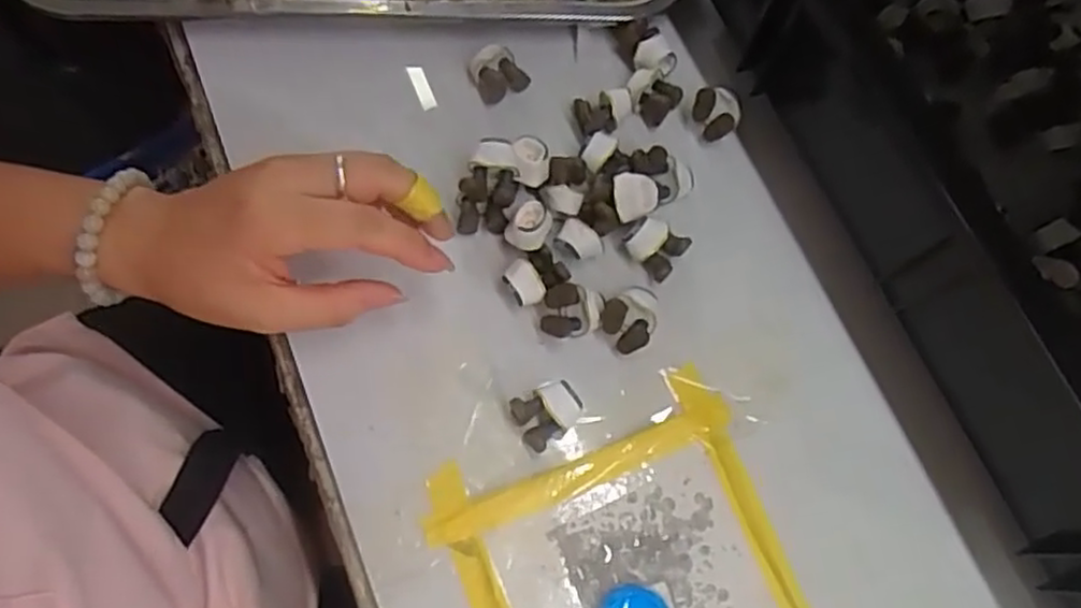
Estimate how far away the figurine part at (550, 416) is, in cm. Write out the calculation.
Endpoints: (517, 426), (578, 396)
Actual span ≈ 3.0 cm
Span in pixels = √((578 - 517)² + (426 - 396)²) = 68 px
Focal length ≈ 770 px
Distance from the camera = focal length × actual span / span in pixels = 770 × 3.0 / 68 = 34.0 cm
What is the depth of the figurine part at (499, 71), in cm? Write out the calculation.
Endpoints: (489, 44), (517, 93)
Actual span ≈ 2.8 cm
Span in pixels = √((517 - 489)² + (93 - 44)²) = 56 px
Distance from the camera = focal length × actual span / span in pixels = 770 × 2.8 / 56 = 38.5 cm
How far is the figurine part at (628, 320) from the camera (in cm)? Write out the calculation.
Endpoints: (628, 287), (628, 354)
Actual span ≈ 3.1 cm
Span in pixels = 354 - 287 = 67 px
Distance from the camera = focal length × actual span / span in pixels = 770 × 3.1 / 67 = 35.6 cm
